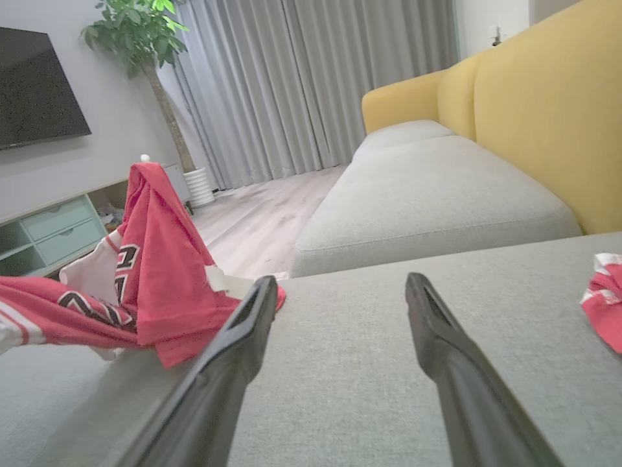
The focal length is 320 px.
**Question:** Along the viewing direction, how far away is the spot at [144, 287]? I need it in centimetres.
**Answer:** The depth is 29.2 centimetres.

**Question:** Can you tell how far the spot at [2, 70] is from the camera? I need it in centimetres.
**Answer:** I'd say 207.5 centimetres.

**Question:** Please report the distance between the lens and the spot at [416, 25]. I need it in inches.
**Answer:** About 119.8 inches from the camera.

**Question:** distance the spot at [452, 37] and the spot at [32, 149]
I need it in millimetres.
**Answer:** The distance is about 3502 millimetres.

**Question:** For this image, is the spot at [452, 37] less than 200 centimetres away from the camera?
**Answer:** No.

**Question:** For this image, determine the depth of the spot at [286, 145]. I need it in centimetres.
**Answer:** That's 372.9 centimetres.

